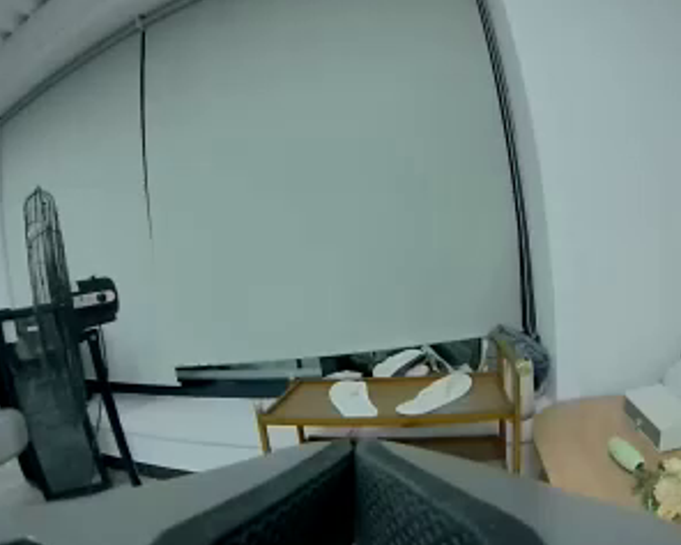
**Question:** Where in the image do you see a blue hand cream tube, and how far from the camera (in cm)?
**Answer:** Not in view

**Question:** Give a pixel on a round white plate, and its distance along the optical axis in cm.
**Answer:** Can't see any round white plate

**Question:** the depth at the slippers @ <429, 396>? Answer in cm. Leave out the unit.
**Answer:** 87

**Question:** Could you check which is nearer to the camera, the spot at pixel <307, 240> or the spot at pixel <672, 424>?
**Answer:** spot at pixel <672, 424>

